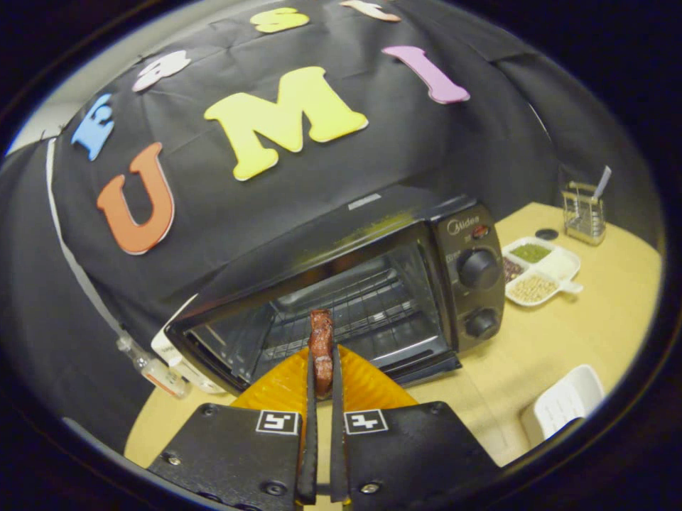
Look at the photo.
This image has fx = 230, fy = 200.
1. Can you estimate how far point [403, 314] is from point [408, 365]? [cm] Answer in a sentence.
I get 8.8 centimetres.
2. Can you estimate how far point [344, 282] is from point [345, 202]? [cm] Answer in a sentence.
I get 20.7 centimetres.
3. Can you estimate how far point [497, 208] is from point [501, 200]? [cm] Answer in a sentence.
I get 3.4 centimetres.
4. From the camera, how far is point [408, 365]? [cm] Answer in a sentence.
Point [408, 365] sits about 21.5 centimetres away.
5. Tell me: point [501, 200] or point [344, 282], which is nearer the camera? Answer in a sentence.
Point [344, 282] is nearer the lens.
